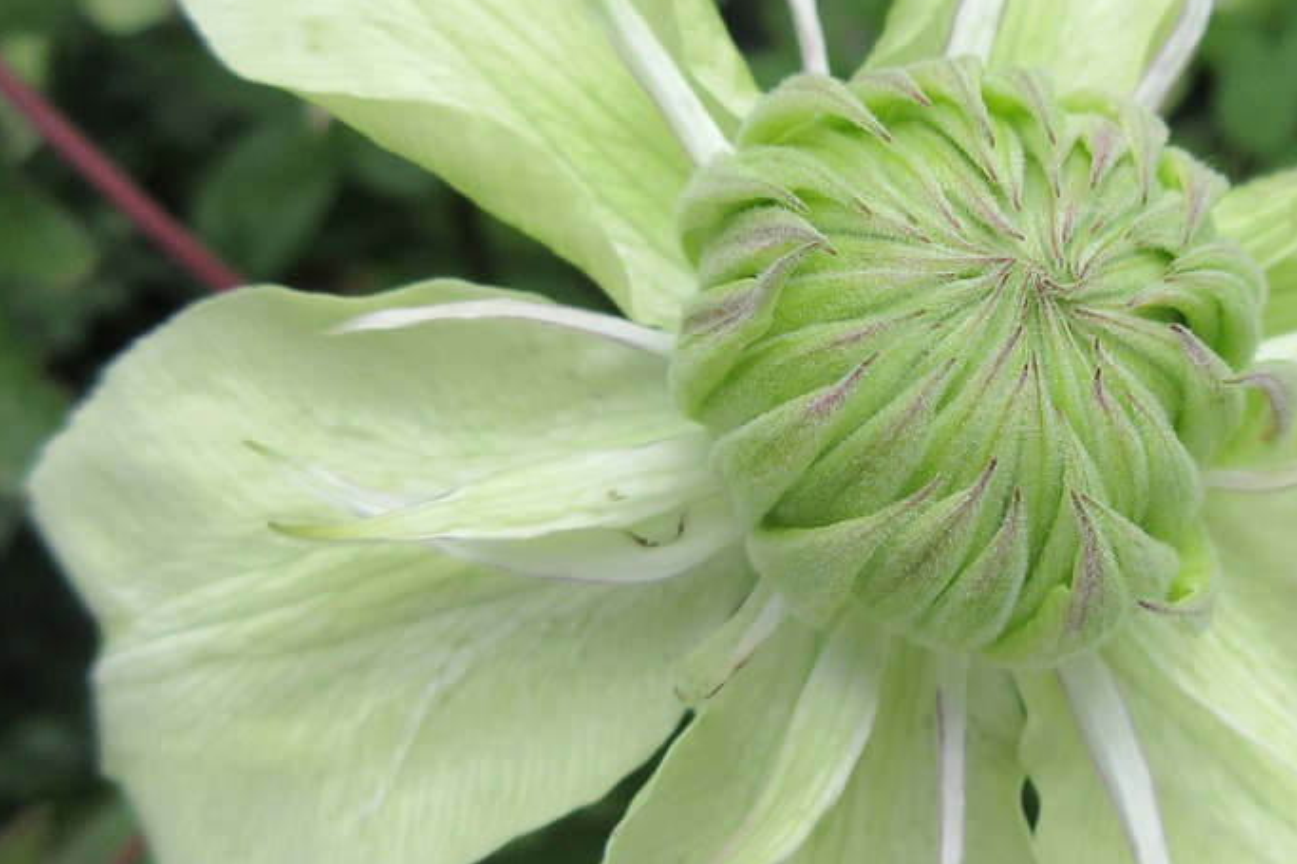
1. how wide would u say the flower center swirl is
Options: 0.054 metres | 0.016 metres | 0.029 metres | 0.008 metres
0.029 metres
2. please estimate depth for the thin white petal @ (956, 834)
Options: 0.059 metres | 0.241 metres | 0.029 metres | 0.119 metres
0.119 metres
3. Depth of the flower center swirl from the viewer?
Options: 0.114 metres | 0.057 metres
0.114 metres
